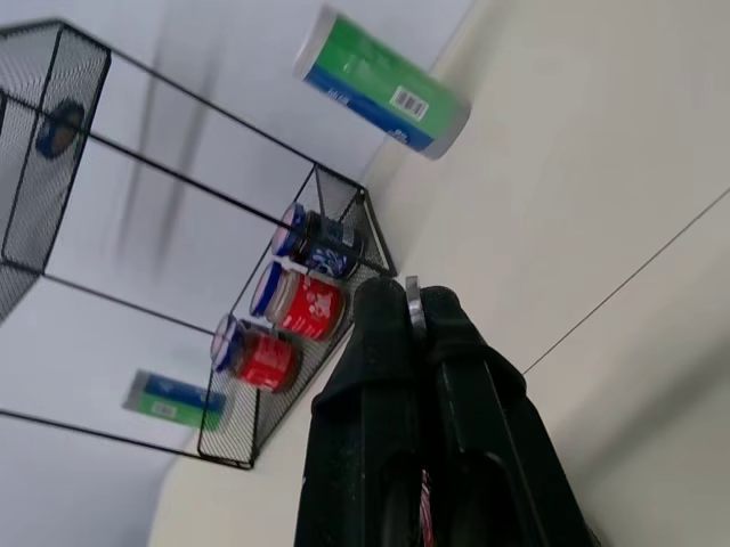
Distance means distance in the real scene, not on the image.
As the crow flies, the spot at pixel <140, 408> to the spot at pixel <416, 81> is 54.4 centimeters.
The direct distance between the spot at pixel <262, 29> and the spot at pixel <195, 71> works out to 8.5 centimeters.
The distance between the lens and the spot at pixel <195, 71> is 47.4 centimeters.
